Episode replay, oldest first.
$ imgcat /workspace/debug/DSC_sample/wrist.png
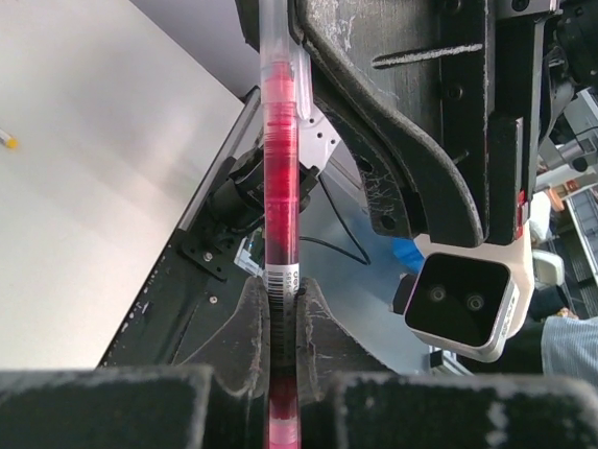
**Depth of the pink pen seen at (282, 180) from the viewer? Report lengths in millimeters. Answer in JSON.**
{"value_mm": 122}

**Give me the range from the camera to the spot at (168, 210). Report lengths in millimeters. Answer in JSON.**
{"value_mm": 552}

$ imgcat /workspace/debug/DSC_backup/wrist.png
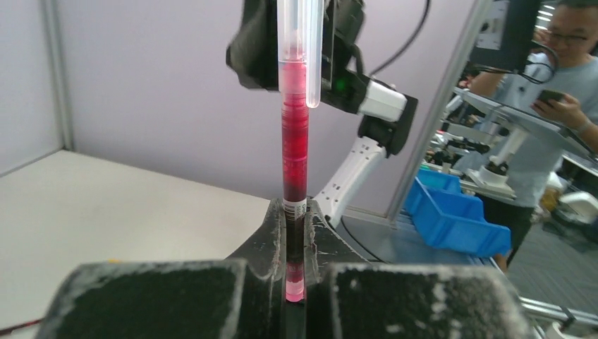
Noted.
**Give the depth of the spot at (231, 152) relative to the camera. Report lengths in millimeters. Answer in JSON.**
{"value_mm": 904}

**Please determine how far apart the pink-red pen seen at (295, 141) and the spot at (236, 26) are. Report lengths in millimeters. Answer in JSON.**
{"value_mm": 755}

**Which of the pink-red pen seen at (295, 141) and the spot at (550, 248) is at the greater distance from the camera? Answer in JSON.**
{"value": "spot at (550, 248)"}

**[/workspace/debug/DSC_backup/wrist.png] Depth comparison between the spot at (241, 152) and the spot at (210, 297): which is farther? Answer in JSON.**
{"value": "spot at (241, 152)"}

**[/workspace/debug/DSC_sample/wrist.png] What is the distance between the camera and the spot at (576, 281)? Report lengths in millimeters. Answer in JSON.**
{"value_mm": 4134}

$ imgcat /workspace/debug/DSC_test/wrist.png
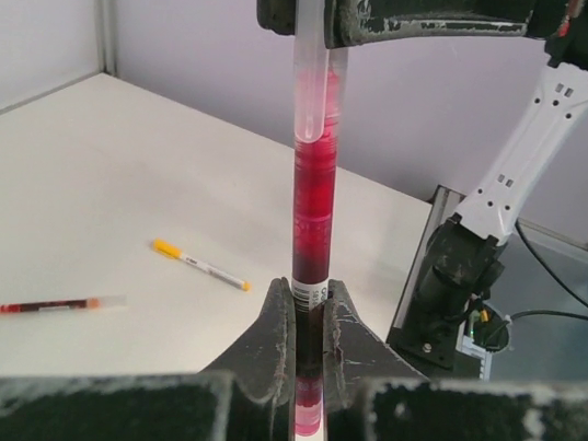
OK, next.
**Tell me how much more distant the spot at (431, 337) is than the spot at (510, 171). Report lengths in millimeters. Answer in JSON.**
{"value_mm": 94}

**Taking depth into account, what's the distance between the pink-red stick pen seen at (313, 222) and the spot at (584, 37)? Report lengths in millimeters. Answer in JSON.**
{"value_mm": 445}

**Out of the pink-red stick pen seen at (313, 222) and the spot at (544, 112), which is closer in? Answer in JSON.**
{"value": "pink-red stick pen seen at (313, 222)"}

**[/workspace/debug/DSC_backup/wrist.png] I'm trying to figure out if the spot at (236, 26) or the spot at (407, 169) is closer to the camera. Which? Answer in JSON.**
{"value": "spot at (236, 26)"}

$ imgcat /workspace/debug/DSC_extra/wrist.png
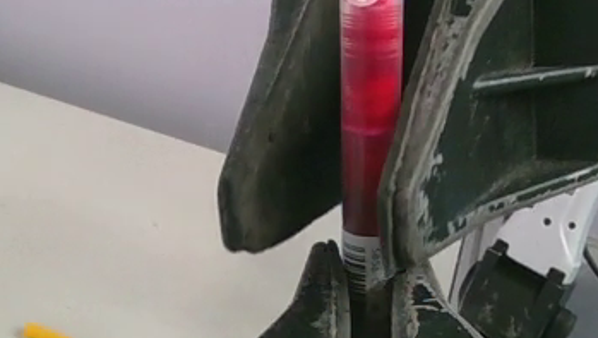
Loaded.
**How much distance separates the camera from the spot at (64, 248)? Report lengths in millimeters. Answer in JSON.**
{"value_mm": 722}

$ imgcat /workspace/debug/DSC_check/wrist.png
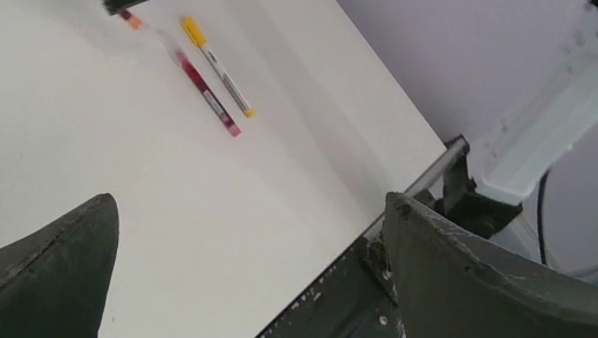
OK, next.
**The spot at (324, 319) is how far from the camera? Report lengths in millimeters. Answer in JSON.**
{"value_mm": 501}

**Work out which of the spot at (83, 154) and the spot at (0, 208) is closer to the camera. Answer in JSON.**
{"value": "spot at (0, 208)"}

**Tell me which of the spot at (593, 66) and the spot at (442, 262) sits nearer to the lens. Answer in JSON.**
{"value": "spot at (442, 262)"}

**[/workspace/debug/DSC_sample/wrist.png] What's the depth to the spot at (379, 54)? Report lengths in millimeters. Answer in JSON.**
{"value_mm": 137}

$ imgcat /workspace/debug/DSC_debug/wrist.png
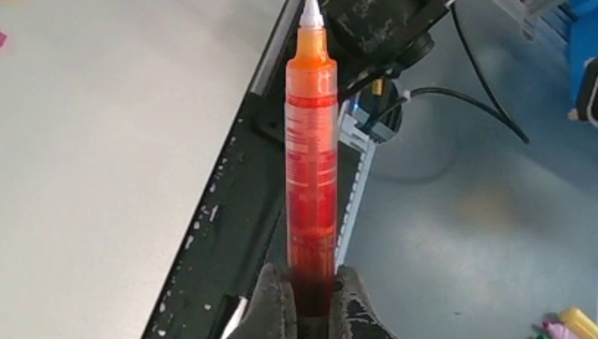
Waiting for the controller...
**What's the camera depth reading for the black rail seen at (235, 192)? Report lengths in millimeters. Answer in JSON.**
{"value_mm": 499}

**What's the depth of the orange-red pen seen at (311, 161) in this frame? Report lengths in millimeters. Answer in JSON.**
{"value_mm": 118}

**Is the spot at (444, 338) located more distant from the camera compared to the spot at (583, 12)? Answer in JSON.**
{"value": false}

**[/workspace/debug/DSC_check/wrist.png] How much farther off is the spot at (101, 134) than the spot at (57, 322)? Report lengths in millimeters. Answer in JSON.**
{"value_mm": 335}

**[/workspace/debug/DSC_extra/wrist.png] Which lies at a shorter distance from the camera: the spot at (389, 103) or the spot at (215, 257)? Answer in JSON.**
{"value": "spot at (389, 103)"}

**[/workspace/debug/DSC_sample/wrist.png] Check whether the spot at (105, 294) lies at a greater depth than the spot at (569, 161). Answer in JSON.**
{"value": false}

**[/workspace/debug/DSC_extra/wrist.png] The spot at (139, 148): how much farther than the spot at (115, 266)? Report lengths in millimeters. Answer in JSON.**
{"value_mm": 190}

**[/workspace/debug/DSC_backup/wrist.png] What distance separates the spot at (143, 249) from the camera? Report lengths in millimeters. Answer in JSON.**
{"value_mm": 620}

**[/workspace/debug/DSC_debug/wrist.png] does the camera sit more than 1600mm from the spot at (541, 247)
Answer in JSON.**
{"value": false}

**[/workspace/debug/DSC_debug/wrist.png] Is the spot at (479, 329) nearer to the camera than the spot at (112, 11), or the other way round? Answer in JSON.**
{"value": "spot at (112, 11)"}

